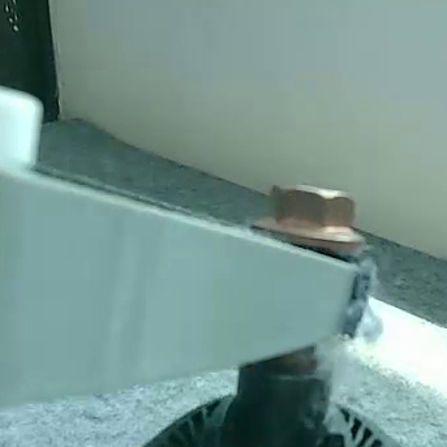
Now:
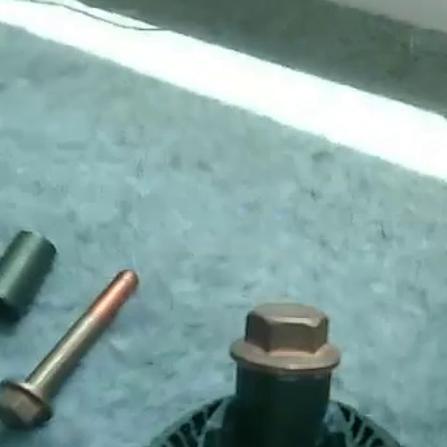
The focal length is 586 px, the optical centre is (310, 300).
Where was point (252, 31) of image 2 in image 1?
[397, 287]
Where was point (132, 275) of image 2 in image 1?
out of view
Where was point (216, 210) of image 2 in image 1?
hidden
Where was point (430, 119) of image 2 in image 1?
out of view
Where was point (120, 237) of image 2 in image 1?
out of view
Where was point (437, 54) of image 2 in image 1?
out of view
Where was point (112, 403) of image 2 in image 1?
out of view
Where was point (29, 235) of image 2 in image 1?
hidden
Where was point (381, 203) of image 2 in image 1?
out of view
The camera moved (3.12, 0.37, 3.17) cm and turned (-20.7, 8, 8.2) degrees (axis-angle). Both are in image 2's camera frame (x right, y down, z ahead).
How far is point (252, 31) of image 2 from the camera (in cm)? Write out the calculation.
Same point in image 1: (397, 287)
Lens distortion: small
Without the rotation = (397, 287) rotated by (20.7, -8, -8.2) degrees = (299, 58)
Disparity in x = 299 - 252 = 47 px
Pixels from centre = 299 - 310 = -11 px
Depth = (focal length * move right - pixels from centre * move ahead) / disparity = (586 * 3.12 - (-11) * 3.17) / 47 = (1828.32 - (-34.87)) / 47 = 1863.19 / 47 = 39.6 cm
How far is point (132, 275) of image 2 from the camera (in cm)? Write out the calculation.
Same point in image 1: out of view, so can't triangulate
Estimated depth: about 24.4 cm
